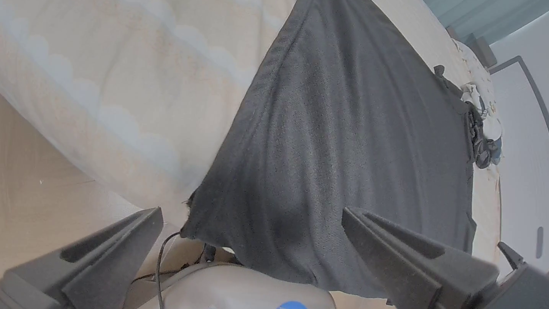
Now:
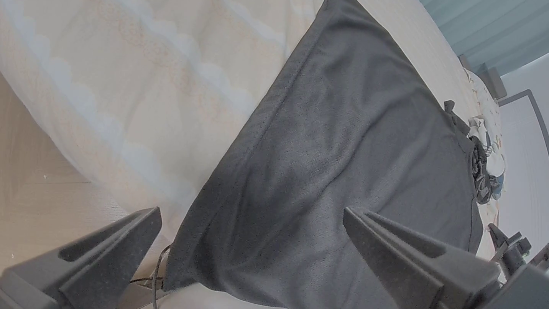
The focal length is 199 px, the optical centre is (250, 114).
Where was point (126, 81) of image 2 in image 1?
[102, 47]
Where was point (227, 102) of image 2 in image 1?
[204, 59]
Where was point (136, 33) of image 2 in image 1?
[111, 4]
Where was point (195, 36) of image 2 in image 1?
[169, 1]
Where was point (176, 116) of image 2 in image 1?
[152, 75]
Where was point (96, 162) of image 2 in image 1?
[75, 132]
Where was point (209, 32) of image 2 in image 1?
out of view
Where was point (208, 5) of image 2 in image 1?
out of view
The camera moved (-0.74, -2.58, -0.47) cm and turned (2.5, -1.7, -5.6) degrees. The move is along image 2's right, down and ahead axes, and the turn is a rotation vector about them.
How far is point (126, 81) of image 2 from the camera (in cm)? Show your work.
Match in image 1: (102, 47)
Lens distortion: too large to triangulate
Depth by eye ≈ 11.5 cm
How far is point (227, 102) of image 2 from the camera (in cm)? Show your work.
Match in image 1: (204, 59)
Lens distortion: small
Without the rotation = (204, 59) rotated by (-2.5, 1.7, 5.6) degrees = (216, 65)
Shift in y = 65 - 102 = -37 px
Pixels from centre = 65 - 114 = -49 px
Depth = (focal length * move down - pixels from centre * move ahead) / shift = (199 * (-2.58) - (-49) * (-0.47)) / (-37) = (-513.42 - 23.03) / (-37) = -536.45 / (-37) = 14.5 cm
